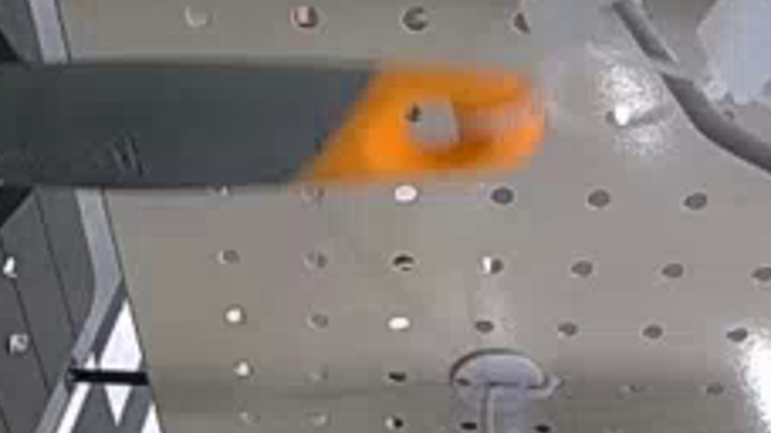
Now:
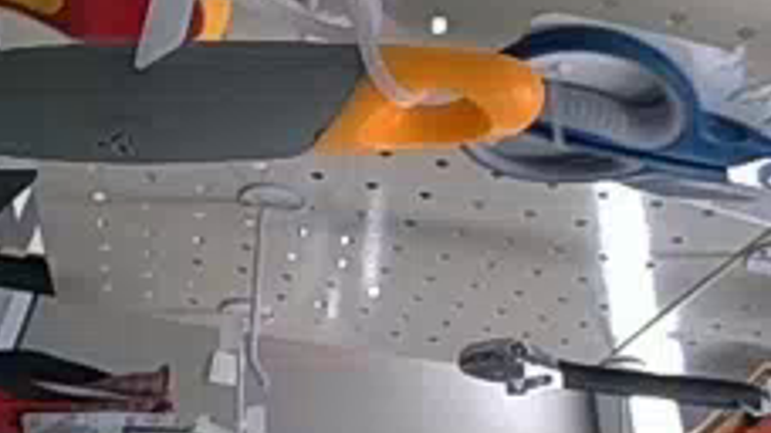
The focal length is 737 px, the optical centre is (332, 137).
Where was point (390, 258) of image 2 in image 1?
out of view
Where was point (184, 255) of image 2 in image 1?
out of view
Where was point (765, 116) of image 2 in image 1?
out of view
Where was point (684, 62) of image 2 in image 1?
out of view
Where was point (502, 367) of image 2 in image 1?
out of view
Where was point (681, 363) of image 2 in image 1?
out of view
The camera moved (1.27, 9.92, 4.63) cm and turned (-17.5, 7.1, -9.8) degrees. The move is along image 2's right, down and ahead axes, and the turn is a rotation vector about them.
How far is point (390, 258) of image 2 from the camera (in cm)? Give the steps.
Match in image 1: out of view, so can't triangulate
Estimated depth ≈ 44.3 cm
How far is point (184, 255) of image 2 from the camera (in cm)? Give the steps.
Match in image 1: out of view, so can't triangulate
Estimated depth ≈ 46.0 cm
